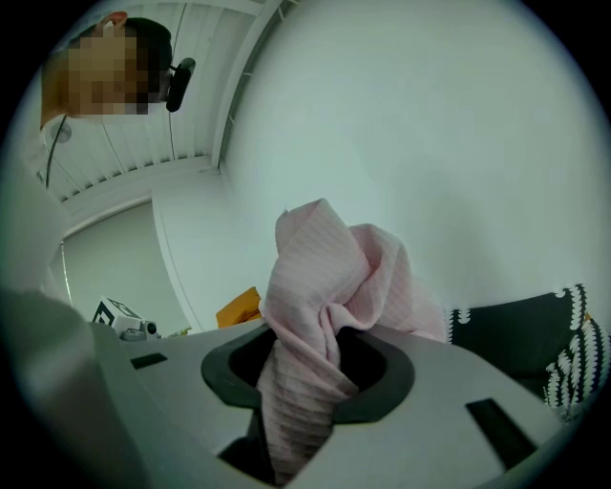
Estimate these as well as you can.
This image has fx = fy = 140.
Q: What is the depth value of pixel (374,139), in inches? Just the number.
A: 18.7
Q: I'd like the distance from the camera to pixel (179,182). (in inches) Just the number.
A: 55.9
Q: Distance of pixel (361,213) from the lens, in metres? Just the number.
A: 0.624
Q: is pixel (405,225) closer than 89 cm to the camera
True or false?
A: true
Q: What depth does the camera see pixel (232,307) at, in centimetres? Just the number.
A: 128.2
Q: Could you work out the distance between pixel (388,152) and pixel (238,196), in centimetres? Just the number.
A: 159.8
